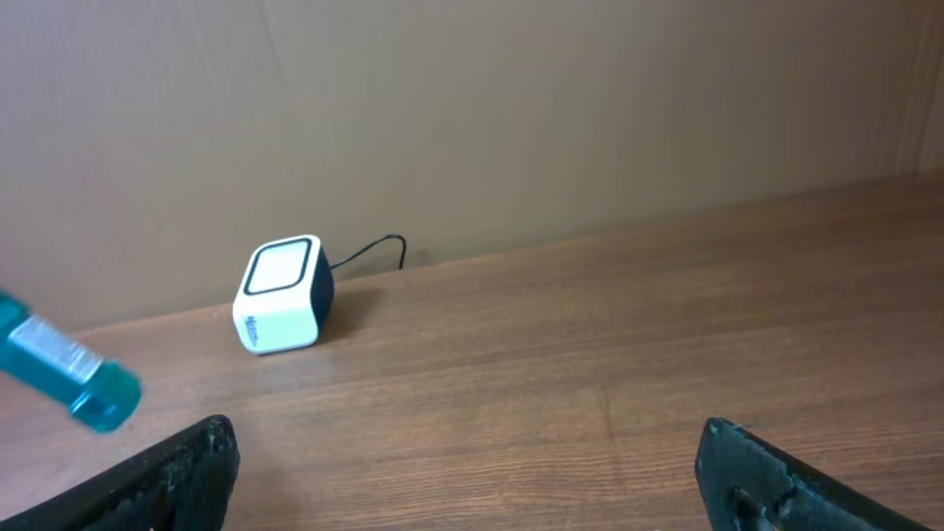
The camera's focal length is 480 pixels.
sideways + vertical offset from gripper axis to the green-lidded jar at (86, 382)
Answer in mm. It's 257 mm left and 133 mm down in the gripper's frame.
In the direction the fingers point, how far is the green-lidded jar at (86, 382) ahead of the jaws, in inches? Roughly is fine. Roughly 7 in ahead of the tips.
